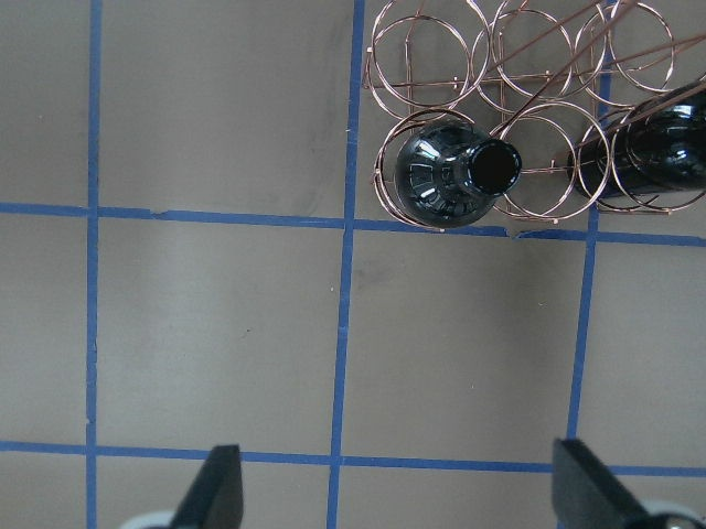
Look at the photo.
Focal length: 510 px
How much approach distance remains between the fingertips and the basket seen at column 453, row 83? It's 33.7 cm.
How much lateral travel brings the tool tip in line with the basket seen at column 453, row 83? Close to 7.9 cm right.
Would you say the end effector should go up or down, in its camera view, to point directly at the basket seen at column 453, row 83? Head up to aim at the basket seen at column 453, row 83.
